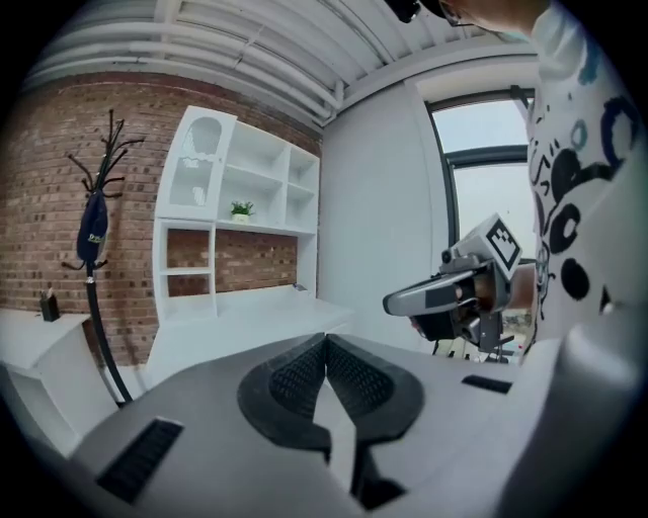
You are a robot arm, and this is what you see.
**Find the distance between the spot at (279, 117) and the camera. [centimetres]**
118.6 cm

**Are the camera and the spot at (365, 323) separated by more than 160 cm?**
Nope

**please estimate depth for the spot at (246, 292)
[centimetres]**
102.9 cm

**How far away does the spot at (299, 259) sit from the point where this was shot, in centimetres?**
131.7 cm

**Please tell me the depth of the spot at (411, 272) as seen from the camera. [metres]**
0.973 m

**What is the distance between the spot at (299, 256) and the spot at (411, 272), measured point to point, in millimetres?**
896 mm

